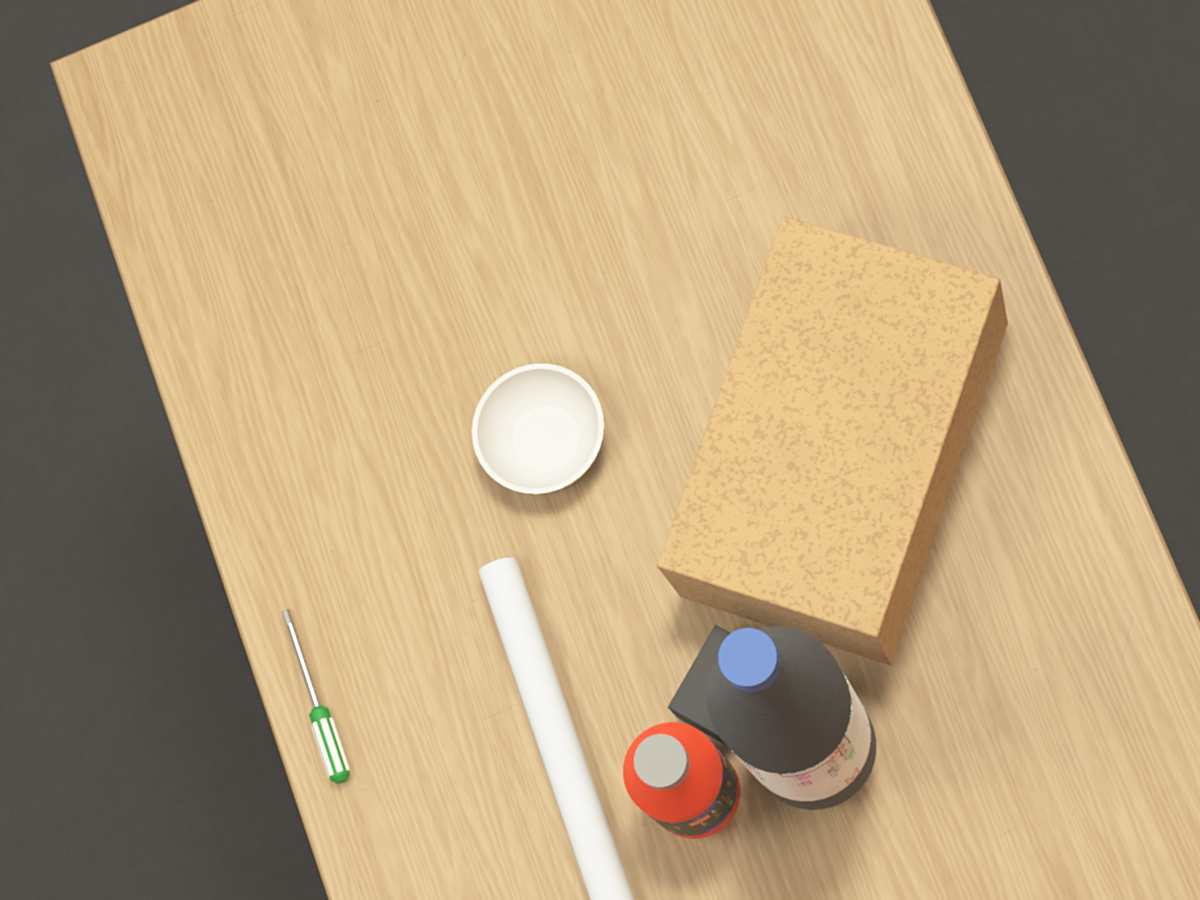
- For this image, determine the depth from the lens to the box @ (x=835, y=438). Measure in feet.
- That's 5.9 ft.
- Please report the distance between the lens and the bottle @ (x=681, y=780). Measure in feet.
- Maybe 5.7 ft.
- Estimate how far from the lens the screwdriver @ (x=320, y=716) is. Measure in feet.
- Somewhere near 6.2 ft.
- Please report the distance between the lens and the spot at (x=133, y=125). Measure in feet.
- 6.7 ft or so.
